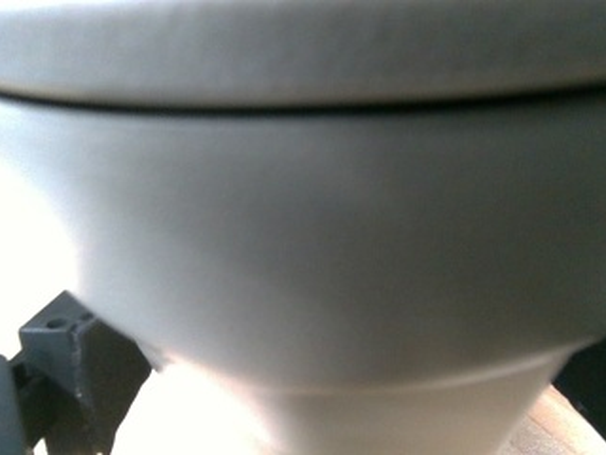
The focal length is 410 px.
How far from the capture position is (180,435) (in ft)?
0.454

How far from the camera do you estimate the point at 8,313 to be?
190mm

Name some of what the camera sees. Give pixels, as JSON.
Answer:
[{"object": "cup", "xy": [336, 236]}]

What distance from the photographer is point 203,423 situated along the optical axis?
141 mm

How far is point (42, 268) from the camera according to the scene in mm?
214

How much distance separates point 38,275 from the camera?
0.209 metres

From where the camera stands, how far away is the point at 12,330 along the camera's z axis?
0.182 metres

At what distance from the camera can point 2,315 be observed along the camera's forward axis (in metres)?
0.190
